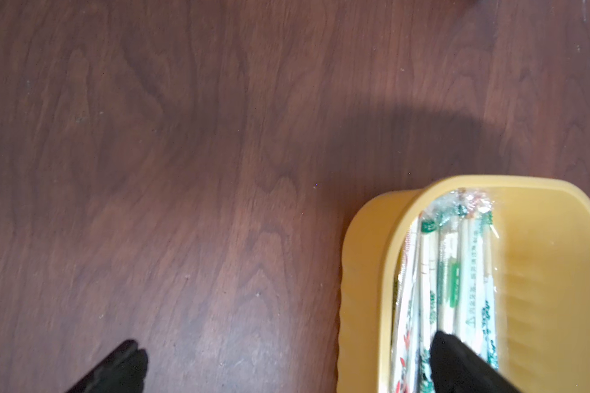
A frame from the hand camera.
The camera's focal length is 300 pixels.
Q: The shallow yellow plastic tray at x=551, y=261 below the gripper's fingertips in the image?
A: No.
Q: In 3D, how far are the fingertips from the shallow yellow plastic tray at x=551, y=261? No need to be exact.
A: ~21 cm.
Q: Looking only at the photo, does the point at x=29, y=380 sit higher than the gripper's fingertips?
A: No.
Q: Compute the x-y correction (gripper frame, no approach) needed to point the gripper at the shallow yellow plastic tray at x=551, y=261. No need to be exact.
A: Right: 18 cm, down: 6 cm.
